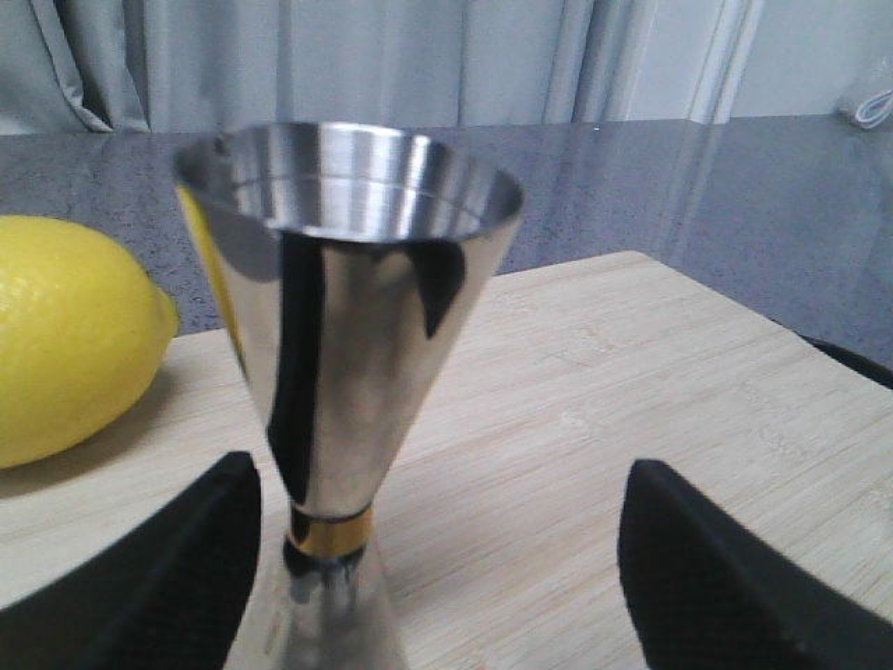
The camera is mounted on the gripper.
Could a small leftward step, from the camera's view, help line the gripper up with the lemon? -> Yes
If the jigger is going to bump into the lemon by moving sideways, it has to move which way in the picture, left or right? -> Left
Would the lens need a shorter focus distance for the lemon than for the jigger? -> No
